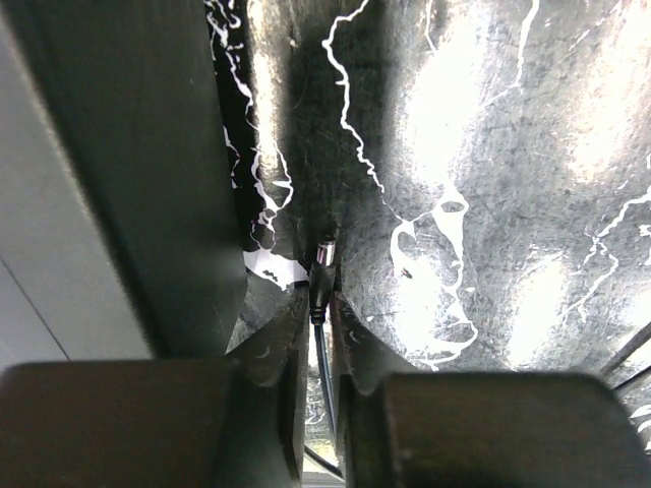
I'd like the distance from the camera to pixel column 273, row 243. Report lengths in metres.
Around 0.135 m
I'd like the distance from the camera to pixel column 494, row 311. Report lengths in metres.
Around 0.151 m
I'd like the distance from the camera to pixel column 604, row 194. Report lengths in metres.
Around 0.118 m
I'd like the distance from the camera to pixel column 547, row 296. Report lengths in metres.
Around 0.145 m
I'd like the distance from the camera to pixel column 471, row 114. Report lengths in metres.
Around 0.105 m
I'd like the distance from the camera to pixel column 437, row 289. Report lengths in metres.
Around 0.145 m
